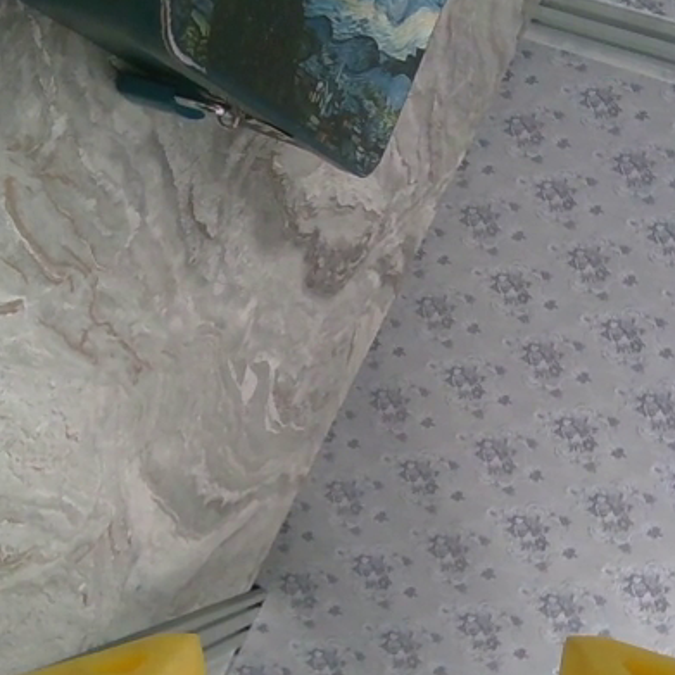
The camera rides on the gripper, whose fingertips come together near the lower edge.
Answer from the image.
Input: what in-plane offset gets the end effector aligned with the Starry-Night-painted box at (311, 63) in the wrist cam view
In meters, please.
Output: left: 0.021m, up: 0.076m
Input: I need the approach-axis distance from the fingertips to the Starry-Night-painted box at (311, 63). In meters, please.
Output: 0.193m
